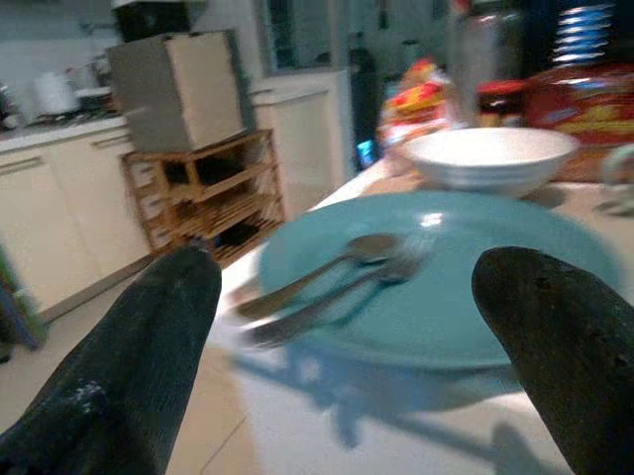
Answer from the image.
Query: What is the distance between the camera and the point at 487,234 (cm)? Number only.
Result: 30.7
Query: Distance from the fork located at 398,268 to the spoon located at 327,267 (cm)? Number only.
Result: 5.3
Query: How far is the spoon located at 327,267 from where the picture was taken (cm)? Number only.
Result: 27.1
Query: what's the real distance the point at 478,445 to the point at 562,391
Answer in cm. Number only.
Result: 15.9
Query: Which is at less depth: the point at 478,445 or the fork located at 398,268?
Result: point at 478,445
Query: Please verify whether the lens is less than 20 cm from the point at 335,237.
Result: No.
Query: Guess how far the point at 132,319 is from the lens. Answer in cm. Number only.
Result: 6.9
